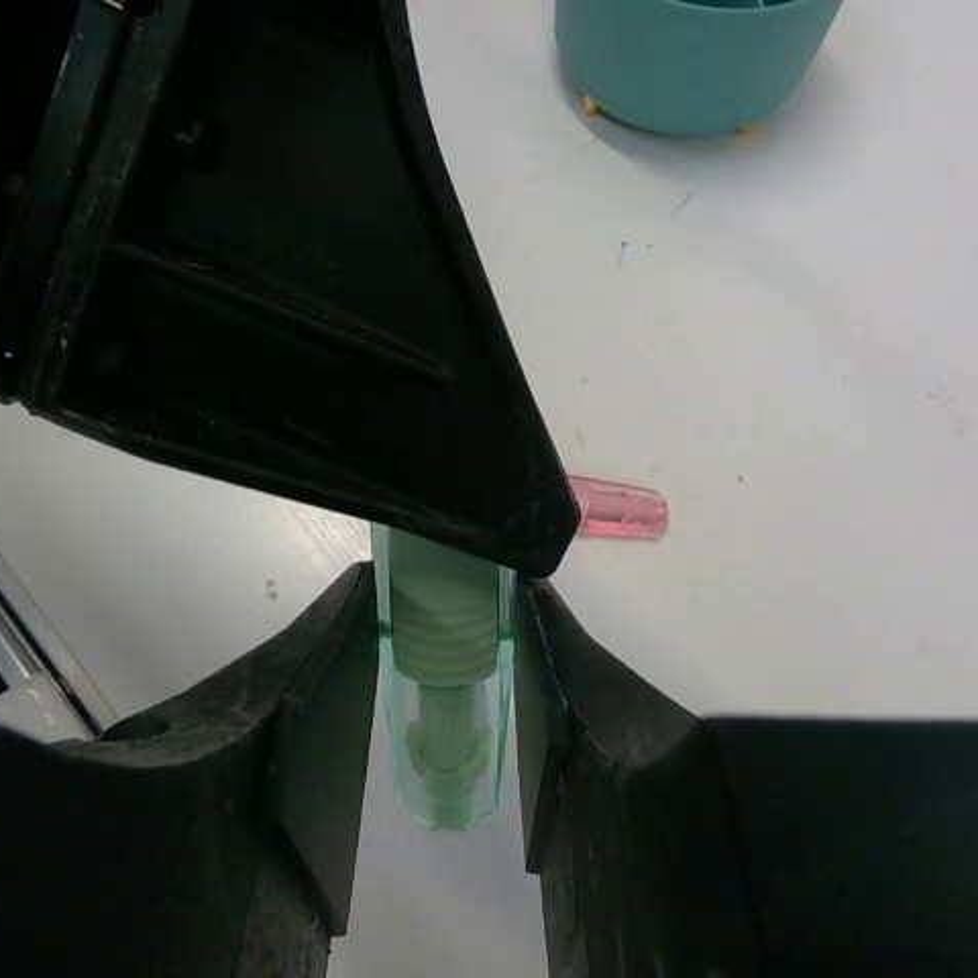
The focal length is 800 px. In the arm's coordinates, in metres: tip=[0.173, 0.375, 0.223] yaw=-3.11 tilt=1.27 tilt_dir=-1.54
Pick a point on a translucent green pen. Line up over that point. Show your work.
Translucent green pen: at (449, 734)
Where the gripper would land: (445, 585)
Error right in the picture ≈ -0.001 m
Error up in the picture ≈ -0.024 m
Picture right, in the arm's axes = (cos(yaw), sin(yaw)) = (cos(-3.11), sin(-3.11)) = (-1.000, -0.032)
Picture up, in the arm's axes = (-sin(yaw), cos(yaw)) = (0.032, -1.000)
Move = error right * picture right + error up * picture up = -0.001 * (-1.000, -0.032) + (-0.024) * (0.032, -1.000) = (0.000, 0.024) m
Goal = tip + move = (0.173, 0.375) + (0.000, 0.024) = (0.173, 0.399) m
Distance to move = sqrt(0.000^2 + 0.024^2) = 0.024 m
Lined up before the move (within 0.02 m)? 0.024 >= 0.02, so no
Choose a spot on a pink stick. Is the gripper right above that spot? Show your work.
Pink stick: at (620, 508)
Where the gripper would land: (445, 585)
Error right in the picture ≈ 0.065 m
Error up in the picture ≈ 0.091 m
Picture right, in the arm's axes = (cos(yaw), sin(yaw)) = (cos(-3.11), sin(-3.11)) = (-1.000, -0.032)
Picture up, in the arm's axes = (-sin(yaw), cos(yaw)) = (0.032, -1.000)
Move = error right * picture right + error up * picture up = 0.065 * (-1.000, -0.032) + 0.091 * (0.032, -1.000) = (-0.062, -0.093) m
Goal = tip + move = (0.173, 0.375) + (-0.062, -0.093) = (0.111, 0.282) m
Distance to move = sqrt((-0.062)^2 + (-0.093)^2) = 0.112 m
Lined up (within 0.02 m)? 0.112 >= 0.02, so no
